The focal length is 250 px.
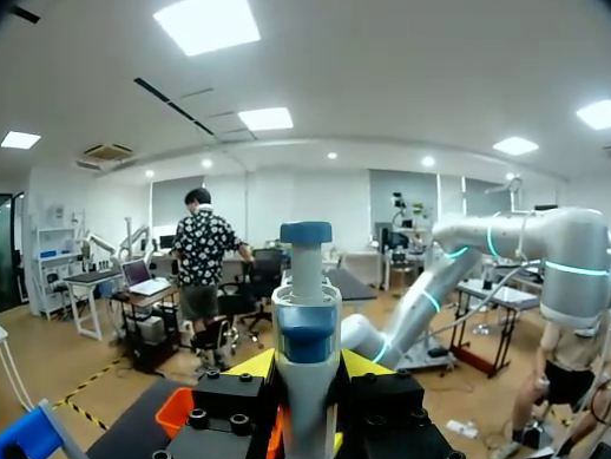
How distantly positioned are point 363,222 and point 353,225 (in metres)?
0.241

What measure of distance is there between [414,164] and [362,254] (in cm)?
210.6

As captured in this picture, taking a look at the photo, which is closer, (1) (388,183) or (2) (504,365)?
(2) (504,365)

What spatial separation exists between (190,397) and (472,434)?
5.438 ft

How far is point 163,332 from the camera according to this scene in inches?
88.71

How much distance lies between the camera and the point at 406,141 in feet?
11.542

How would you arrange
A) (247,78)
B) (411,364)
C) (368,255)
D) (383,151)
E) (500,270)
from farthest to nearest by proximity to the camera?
(368,255), (383,151), (500,270), (247,78), (411,364)

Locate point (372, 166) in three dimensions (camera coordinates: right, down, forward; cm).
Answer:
(137.5, -132.2, 499.7)

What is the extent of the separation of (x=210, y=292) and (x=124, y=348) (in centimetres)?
147.6

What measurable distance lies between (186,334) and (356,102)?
3.266 m

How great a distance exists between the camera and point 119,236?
449.2cm

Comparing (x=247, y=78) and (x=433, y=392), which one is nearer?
(x=433, y=392)

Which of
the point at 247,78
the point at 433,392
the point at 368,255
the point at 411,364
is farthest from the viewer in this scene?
the point at 368,255

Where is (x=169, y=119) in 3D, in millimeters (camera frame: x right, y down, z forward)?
(-1646, -1392, 2536)

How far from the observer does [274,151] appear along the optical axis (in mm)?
4071

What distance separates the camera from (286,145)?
3.755m

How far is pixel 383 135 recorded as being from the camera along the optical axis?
11.363 ft

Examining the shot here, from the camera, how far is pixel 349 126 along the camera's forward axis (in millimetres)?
3239

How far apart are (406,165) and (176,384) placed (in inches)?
199.43

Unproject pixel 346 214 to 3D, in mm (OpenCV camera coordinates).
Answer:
(842, -324, 5164)

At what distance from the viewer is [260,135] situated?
352.1 centimetres

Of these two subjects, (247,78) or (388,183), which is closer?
(247,78)

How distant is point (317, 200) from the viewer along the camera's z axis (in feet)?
16.986
